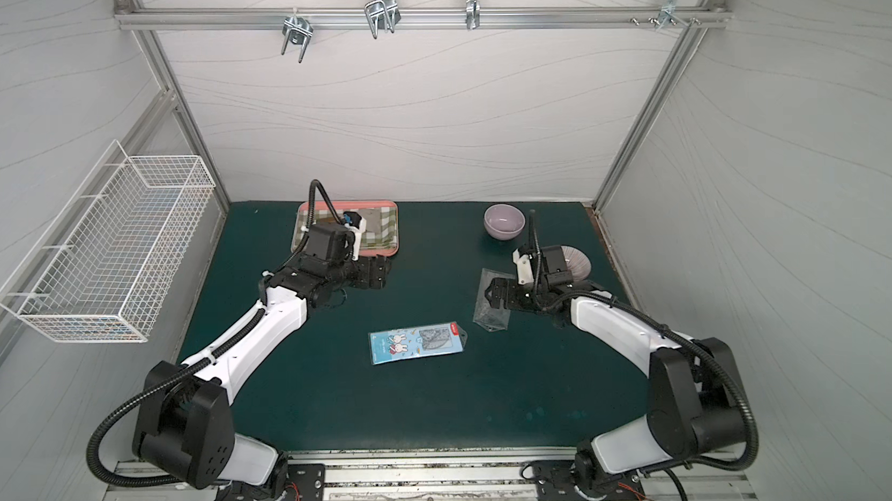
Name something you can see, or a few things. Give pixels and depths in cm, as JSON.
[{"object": "metal corner bracket", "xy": [668, 8], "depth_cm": 77.8}, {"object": "aluminium top crossbar", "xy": [125, 17], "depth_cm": 78.1}, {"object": "small metal bracket", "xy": [473, 19], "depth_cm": 79.4}]
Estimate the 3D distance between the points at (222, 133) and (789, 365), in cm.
121.1
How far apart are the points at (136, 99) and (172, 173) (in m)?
0.204
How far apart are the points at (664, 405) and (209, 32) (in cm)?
105.6
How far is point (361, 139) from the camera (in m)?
1.098
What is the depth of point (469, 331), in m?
0.961
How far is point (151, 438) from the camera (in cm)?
43.5
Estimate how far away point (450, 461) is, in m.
0.785
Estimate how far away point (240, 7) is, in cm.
82.4
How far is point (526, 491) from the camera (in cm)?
74.7
